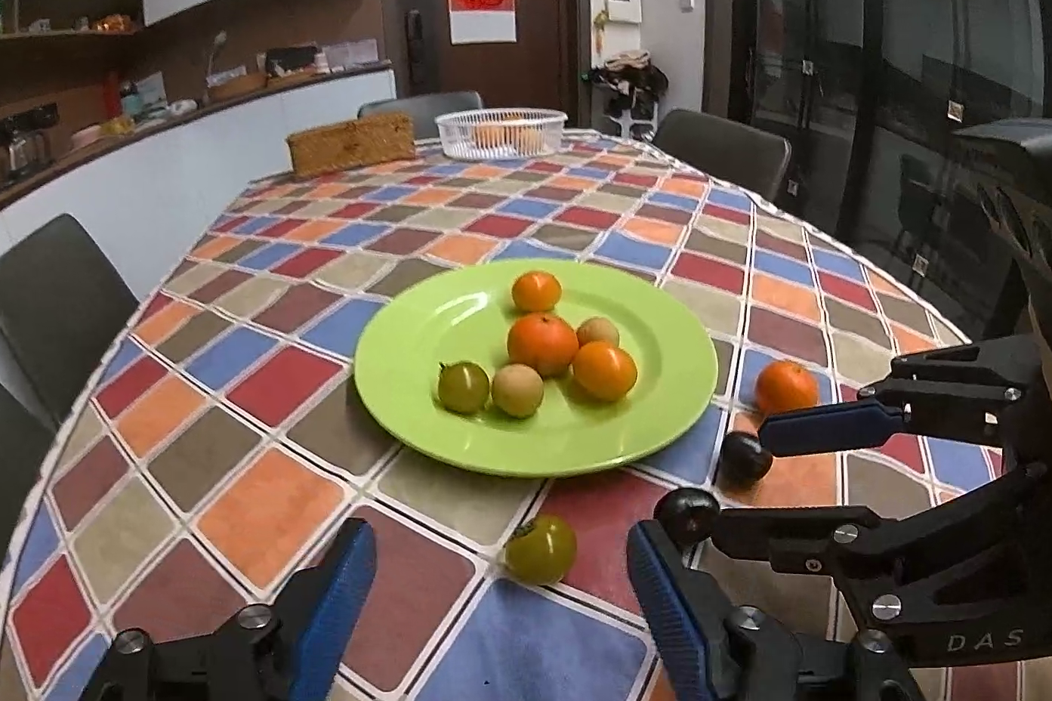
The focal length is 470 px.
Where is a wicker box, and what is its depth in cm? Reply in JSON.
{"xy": [369, 140], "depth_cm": 78.3}
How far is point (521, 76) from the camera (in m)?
1.967
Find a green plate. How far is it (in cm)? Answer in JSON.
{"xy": [458, 314], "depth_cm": 32.5}
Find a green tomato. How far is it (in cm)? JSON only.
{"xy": [541, 549], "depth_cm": 16.9}
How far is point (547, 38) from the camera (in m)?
1.841
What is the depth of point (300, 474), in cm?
23.0
